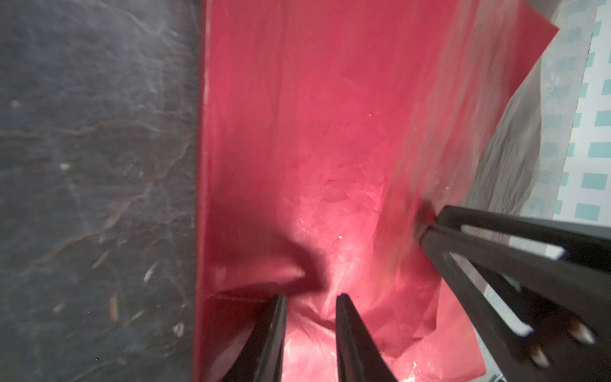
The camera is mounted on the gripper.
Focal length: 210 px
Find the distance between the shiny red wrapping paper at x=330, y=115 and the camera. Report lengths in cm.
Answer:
9.0 cm
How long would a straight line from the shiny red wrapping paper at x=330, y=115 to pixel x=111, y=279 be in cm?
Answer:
9.1 cm
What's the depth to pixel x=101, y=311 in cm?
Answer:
6.4 cm
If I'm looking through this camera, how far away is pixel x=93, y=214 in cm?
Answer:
6.0 cm
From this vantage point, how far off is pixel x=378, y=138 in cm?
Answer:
10.5 cm
